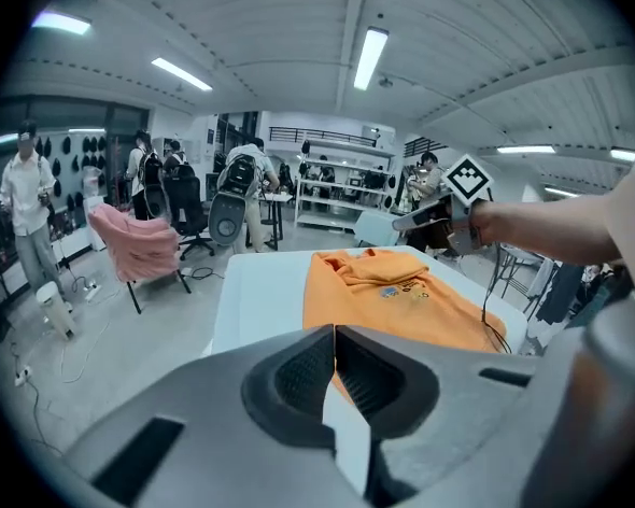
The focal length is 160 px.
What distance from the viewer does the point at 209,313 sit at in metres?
1.138

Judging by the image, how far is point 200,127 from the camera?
3187 mm

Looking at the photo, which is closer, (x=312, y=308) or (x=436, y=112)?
(x=312, y=308)

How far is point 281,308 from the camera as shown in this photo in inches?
12.07

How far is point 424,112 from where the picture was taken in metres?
2.213

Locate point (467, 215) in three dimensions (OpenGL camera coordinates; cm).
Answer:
(23.4, 5.9, -19.3)

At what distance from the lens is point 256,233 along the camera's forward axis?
1911 mm

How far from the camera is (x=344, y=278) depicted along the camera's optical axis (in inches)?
15.46

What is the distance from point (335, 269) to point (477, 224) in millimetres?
322

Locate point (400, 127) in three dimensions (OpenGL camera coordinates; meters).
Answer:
(1.878, 2.918, -2.882)

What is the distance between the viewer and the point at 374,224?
2.374 m

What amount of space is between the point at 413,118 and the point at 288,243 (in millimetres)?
3853

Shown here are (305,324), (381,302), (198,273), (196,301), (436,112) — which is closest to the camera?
(305,324)

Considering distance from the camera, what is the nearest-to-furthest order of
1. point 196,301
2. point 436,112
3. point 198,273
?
point 196,301 < point 198,273 < point 436,112

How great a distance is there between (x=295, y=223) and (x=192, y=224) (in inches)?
79.56

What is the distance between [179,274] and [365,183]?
10.808 feet

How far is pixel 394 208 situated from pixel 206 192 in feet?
16.156

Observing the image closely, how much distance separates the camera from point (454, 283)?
44.3 cm

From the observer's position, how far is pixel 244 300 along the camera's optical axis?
0.313 metres

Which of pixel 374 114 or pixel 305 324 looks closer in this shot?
pixel 305 324

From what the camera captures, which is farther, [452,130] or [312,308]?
[452,130]

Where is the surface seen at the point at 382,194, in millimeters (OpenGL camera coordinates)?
(1376, 1275, -3180)

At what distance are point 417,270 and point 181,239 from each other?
277.9cm
